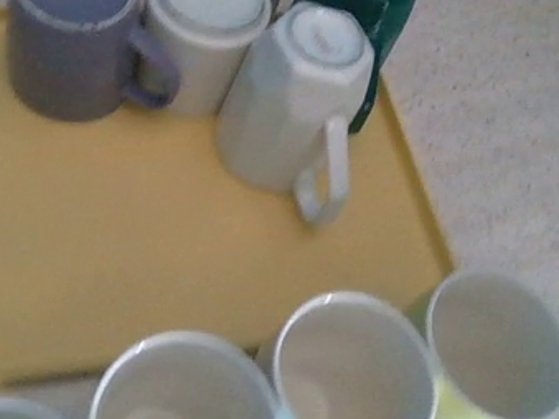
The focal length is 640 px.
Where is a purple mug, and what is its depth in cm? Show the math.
Position in the image: (79, 38)
Endpoints: (7, 42), (140, 18)
Span in the image = sqrt((140 - 7)^2 + (42 - 18)^2) = 135 px
Actual span: about 8.5 cm
Depth = focal length * actual span / span in the image = 640 * 8.5 / 135 = 40.3 cm
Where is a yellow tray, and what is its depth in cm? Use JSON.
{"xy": [28, 243], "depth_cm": 39.6}
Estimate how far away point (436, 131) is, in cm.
51.2
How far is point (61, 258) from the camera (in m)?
0.40
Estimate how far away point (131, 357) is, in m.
0.28
